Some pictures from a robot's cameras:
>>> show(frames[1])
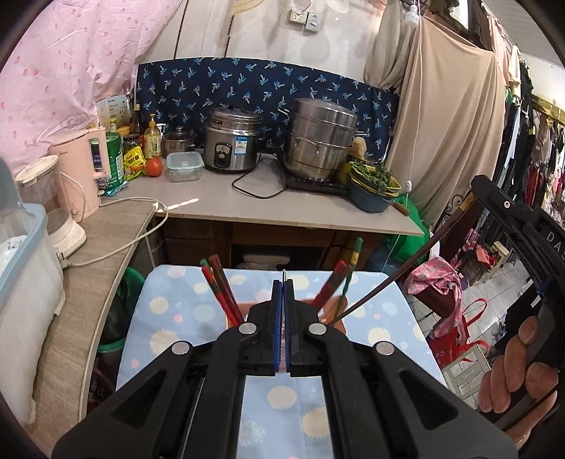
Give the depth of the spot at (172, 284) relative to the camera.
Approximately 44.5 centimetres

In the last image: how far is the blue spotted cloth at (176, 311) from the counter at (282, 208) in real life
Approximately 47.4 centimetres

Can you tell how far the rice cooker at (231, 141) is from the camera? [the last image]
Approximately 78.5 centimetres

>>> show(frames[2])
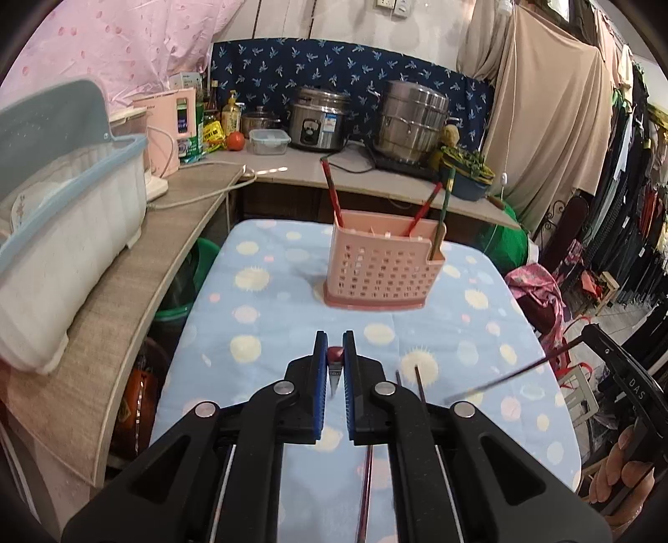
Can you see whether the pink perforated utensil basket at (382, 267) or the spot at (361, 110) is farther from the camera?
The spot at (361, 110)

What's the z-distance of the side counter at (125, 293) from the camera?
Approximately 27.9 centimetres

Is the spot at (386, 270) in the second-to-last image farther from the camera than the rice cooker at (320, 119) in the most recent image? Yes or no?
Yes

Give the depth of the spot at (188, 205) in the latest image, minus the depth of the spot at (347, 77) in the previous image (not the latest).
-43.8 centimetres

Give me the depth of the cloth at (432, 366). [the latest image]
Approximately 35.6 centimetres

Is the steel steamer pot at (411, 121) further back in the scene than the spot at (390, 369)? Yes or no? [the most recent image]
Yes

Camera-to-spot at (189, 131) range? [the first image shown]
Approximately 94.7 centimetres

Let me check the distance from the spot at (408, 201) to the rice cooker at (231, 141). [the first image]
Approximately 113.9 centimetres

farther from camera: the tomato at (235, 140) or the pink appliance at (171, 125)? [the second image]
The tomato

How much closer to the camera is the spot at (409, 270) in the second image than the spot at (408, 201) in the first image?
87.3 centimetres

